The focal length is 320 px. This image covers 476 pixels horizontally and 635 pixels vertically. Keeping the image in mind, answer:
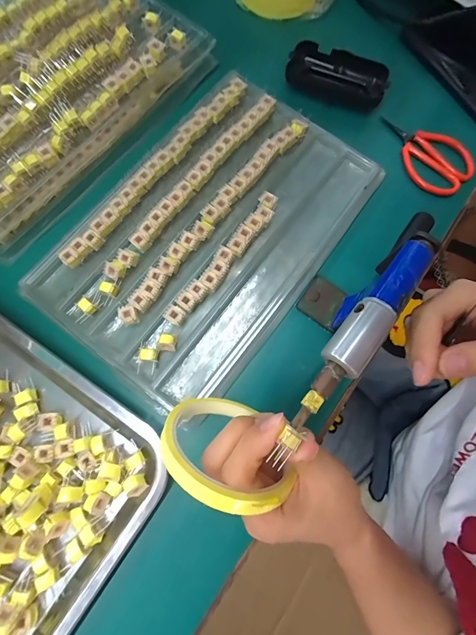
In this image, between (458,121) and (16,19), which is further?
(458,121)

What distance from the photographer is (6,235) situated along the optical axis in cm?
31.3

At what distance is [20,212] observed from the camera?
1.024 feet

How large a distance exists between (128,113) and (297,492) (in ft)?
1.28

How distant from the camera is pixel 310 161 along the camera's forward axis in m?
0.34

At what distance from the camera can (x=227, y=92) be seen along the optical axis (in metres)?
0.34

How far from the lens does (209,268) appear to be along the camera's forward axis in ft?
0.97

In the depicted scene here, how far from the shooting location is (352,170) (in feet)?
1.11

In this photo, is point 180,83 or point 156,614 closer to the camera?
point 180,83

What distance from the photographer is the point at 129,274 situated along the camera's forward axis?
12.27 inches

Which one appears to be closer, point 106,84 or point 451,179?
point 106,84

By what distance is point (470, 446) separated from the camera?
311 mm

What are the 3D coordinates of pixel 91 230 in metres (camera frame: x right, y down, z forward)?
(-0.138, -0.083, 0.304)

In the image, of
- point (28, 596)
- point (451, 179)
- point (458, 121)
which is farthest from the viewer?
point (458, 121)

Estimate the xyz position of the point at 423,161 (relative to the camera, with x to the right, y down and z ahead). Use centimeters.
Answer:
(20.7, -17.4, 35.0)

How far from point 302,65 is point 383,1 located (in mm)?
142

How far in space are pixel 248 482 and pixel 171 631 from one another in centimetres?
52.4

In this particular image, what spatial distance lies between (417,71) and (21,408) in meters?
0.56

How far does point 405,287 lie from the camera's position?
19.2 cm

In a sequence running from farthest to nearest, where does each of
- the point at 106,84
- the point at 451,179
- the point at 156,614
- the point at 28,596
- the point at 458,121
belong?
the point at 156,614
the point at 458,121
the point at 451,179
the point at 106,84
the point at 28,596

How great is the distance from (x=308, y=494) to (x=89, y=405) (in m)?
0.20

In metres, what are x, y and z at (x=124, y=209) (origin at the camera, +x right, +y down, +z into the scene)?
(-0.110, -0.105, 0.311)

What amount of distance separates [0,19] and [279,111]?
30.0cm
